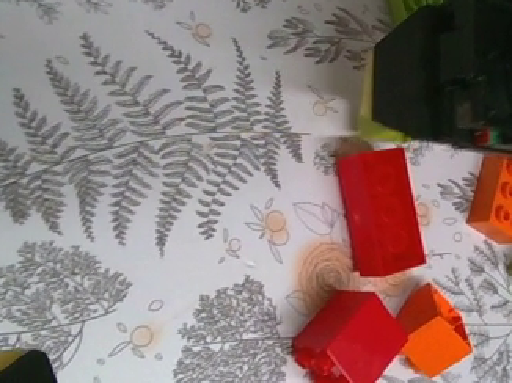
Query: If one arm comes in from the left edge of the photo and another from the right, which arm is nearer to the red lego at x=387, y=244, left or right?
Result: right
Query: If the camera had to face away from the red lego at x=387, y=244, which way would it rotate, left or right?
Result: left
